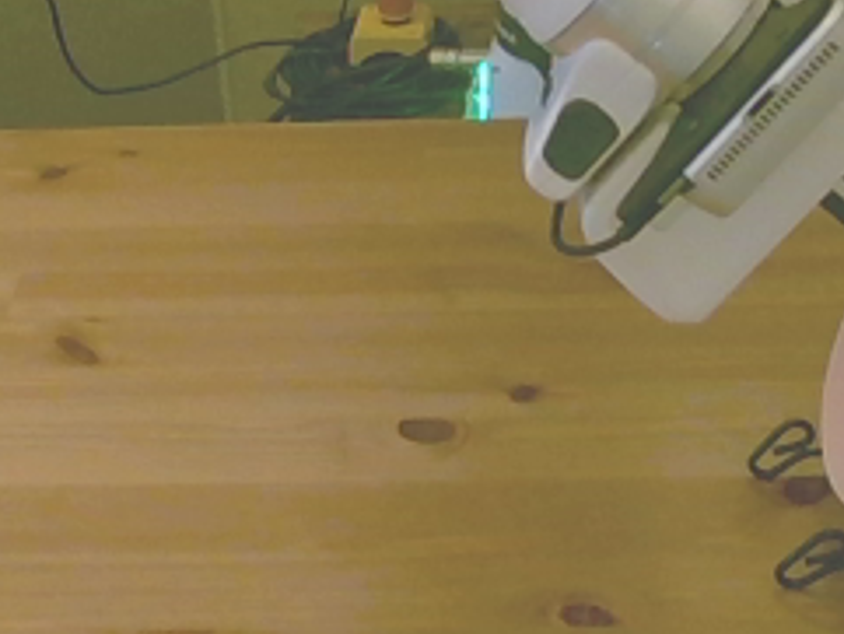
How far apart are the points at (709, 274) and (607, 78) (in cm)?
9.8
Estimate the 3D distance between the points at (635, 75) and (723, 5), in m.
0.04
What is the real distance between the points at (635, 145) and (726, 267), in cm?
6.7
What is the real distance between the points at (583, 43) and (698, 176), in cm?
7.7
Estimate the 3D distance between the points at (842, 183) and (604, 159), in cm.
9.7
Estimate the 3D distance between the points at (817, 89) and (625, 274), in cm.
10.3
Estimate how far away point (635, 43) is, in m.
0.50
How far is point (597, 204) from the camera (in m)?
0.54
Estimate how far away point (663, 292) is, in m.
0.56
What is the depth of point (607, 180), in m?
0.54
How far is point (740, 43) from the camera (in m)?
0.51
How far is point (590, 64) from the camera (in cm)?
51.2
